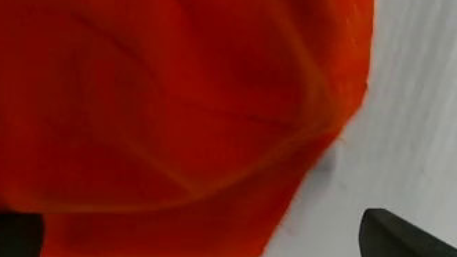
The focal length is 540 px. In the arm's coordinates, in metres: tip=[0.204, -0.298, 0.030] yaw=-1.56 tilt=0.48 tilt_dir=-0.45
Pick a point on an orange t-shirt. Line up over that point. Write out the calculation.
Orange t-shirt: pixel (97, 24)
Where the gripper would land: (197, 212)
Offset right in the picture ~ -0.022 m
Offset up in the picture ~ 0.056 m
Picture right, in the arm's axes = (cos(yaw), sin(yaw)) = (cos(-1.56), sin(-1.56)) = (0.011, -1.000)
Picture up, in the arm's axes = (-sin(yaw), cos(yaw)) = (1.000, 0.011)
Move = offset right * picture right + offset up * picture up = -0.022 * (0.011, -1.000) + 0.056 * (1.000, 0.011) = (0.056, 0.023) m
New position = tip + move = (0.204, -0.298) + (0.056, 0.023) = (0.260, -0.275) m
Distance to move = sqrt(0.056**2 + 0.023**2) = 0.061 m
Already lined up (within 0.02 m)? 0.061 >= 0.02, so no
